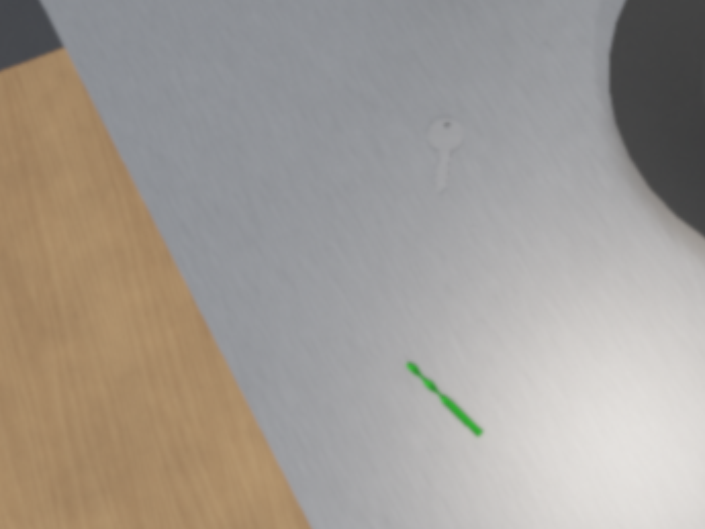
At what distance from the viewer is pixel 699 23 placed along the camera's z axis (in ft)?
2.521

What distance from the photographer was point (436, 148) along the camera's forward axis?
0.774m

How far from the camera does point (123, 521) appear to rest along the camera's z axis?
732 mm

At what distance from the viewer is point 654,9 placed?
771 mm
